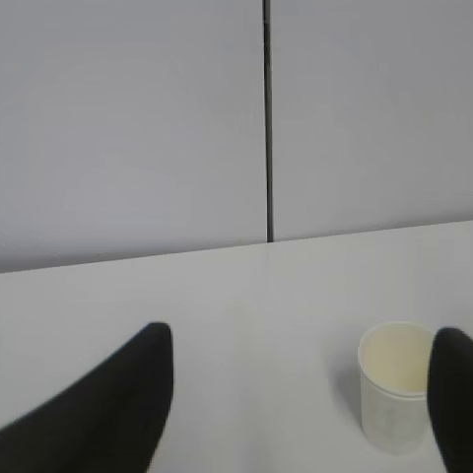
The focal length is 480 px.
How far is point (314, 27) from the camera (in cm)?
50.2
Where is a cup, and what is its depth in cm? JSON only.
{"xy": [393, 350], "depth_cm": 39.3}
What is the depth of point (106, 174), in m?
0.55
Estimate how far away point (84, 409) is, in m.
0.08
